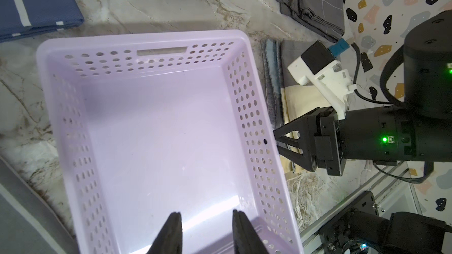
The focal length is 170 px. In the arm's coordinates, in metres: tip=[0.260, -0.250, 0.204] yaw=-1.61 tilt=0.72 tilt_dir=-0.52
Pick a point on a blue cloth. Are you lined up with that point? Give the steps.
Blue cloth: at (48, 0)
Going straight down, the gripper lands at: (163, 173)
Offset right in the image ≈ -0.159 m
Offset up in the image ≈ 0.218 m
Image right, in the arm's axes = (cos(yaw), sin(yaw)) = (cos(-1.61), sin(-1.61)) = (-0.039, -0.999)
Image up, in the arm's axes = (-sin(yaw), cos(yaw)) = (0.999, -0.039)
Move = offset right · image right + offset up · image up = -0.159 · (-0.039, -0.999) + 0.218 · (0.999, -0.039) = (0.224, 0.150) m
Target = tip + move = (0.260, -0.250) + (0.224, 0.150) = (0.484, -0.100) m
Length of the move = √(0.224² + 0.150²) = 0.270 m
Lined up (within 0.02 m)? 0.270 ≥ 0.02, so no
